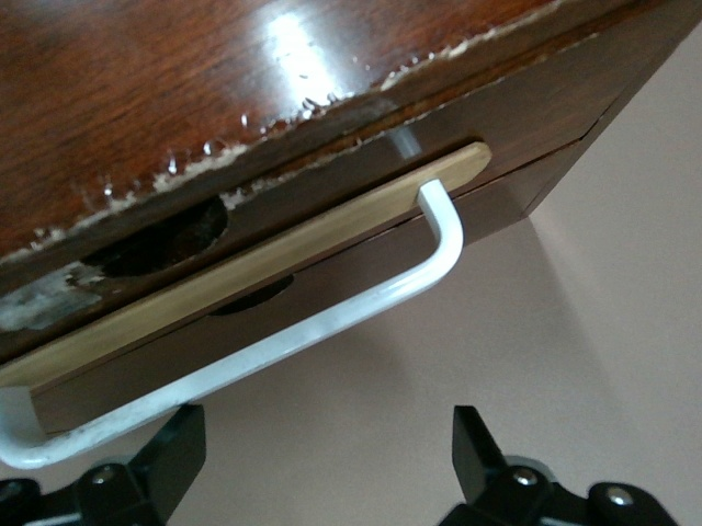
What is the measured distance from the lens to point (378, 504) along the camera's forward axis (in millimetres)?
263

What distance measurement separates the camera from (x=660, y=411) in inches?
10.31

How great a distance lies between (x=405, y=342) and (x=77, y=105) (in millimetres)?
231

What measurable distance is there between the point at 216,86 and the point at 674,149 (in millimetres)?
331

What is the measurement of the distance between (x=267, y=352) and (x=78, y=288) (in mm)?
56

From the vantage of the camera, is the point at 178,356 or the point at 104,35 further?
the point at 178,356

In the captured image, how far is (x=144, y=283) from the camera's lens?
12.4cm

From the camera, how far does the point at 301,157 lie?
10.4 cm

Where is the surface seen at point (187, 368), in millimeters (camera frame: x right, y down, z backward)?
(-99, 60, -251)

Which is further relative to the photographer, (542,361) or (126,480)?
(542,361)

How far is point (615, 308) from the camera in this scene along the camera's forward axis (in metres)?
0.28

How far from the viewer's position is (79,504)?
0.328 feet

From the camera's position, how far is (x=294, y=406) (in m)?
0.28

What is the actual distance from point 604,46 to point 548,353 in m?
0.21

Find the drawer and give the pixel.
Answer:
(253, 287)

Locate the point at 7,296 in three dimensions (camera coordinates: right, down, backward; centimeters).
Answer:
(-8.1, 0.7, -9.8)

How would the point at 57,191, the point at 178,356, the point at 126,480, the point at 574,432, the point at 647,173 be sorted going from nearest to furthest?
the point at 57,191, the point at 126,480, the point at 178,356, the point at 574,432, the point at 647,173

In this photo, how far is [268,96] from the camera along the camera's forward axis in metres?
0.09
